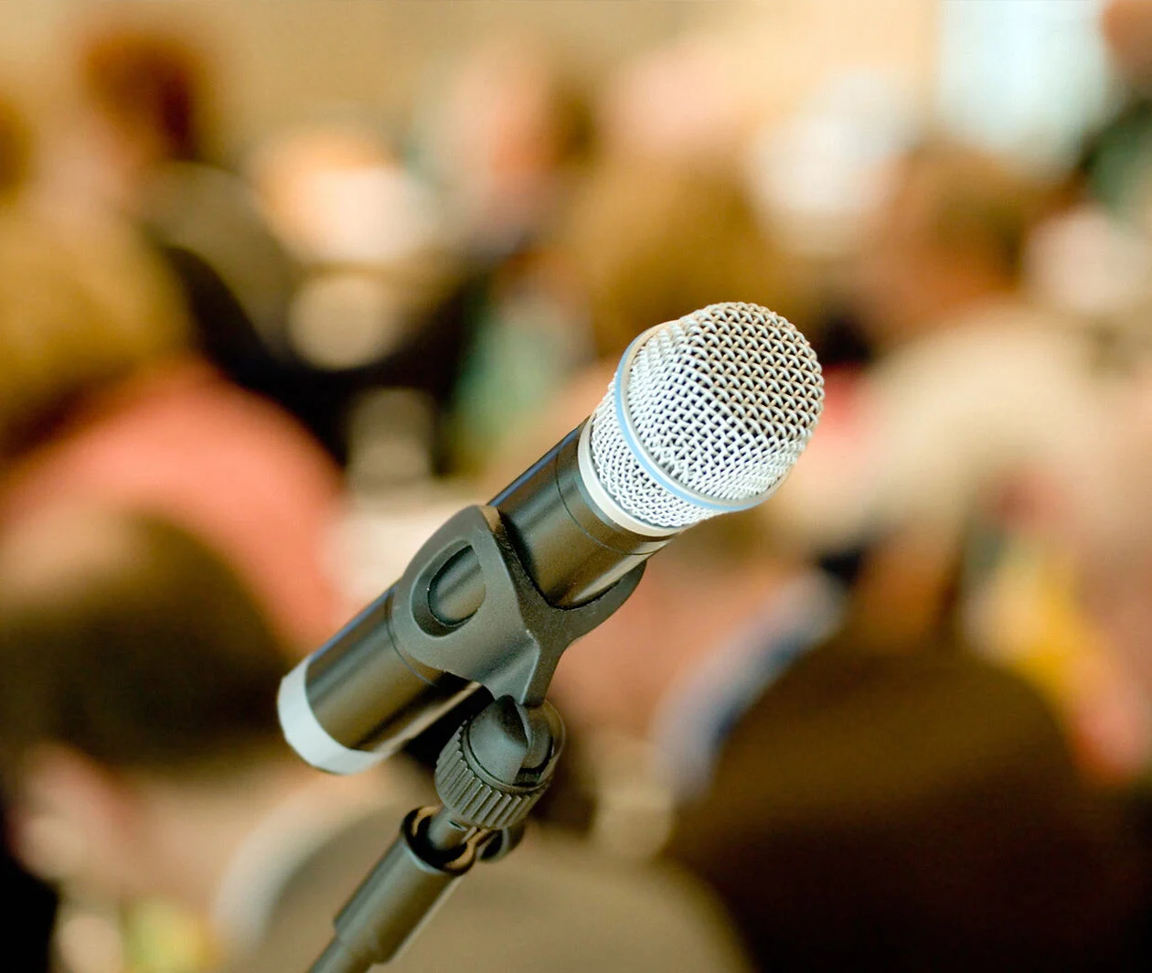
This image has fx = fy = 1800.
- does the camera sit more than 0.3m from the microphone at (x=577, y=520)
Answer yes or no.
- yes
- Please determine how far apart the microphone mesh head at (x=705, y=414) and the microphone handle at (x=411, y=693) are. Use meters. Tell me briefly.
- Estimated: 0.114m.
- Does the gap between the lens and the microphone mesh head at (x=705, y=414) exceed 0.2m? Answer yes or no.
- yes
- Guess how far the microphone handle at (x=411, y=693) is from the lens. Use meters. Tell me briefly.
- Looks like 0.467m.
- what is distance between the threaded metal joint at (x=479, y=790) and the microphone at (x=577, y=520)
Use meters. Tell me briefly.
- Just about 0.073m.
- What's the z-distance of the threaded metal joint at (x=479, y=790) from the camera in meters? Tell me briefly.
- The threaded metal joint at (x=479, y=790) sits about 0.447m away.
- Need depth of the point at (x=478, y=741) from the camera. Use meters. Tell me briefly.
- Estimated at 0.448m.
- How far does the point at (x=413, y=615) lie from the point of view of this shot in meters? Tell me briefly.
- 0.454m, roughly.
